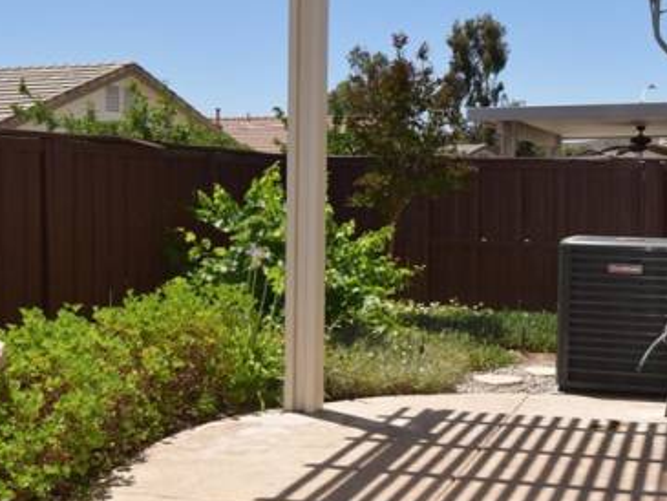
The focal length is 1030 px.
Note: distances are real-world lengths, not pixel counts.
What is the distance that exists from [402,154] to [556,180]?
5.51 ft

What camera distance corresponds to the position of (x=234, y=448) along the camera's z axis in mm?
4996

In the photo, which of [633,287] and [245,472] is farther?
[633,287]

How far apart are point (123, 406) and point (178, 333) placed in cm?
70

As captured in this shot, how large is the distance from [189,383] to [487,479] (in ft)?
6.35

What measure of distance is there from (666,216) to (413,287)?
2.51m

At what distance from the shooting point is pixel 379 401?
6.10m

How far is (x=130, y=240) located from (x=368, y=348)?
182 centimetres

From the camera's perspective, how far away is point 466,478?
446 cm

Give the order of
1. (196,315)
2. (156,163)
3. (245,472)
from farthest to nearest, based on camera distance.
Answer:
(156,163)
(196,315)
(245,472)

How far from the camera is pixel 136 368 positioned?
5.25 m

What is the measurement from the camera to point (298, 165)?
5704 millimetres

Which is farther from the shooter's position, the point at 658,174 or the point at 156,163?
the point at 658,174

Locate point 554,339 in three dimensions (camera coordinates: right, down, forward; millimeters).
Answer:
(1840, 735, 8494)

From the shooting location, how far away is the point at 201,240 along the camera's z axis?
7620 millimetres

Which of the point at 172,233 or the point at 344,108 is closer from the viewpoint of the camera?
the point at 172,233

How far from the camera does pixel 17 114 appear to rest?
15560 millimetres

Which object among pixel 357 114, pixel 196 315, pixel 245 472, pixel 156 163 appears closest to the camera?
pixel 245 472

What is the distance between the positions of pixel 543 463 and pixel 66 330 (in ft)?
7.70

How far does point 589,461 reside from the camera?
4.69m

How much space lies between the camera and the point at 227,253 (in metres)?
7.35

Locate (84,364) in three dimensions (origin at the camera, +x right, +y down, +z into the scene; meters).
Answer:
(-1.10, 0.50, 4.72)

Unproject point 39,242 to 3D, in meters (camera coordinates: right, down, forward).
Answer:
(-1.73, -0.06, 6.24)
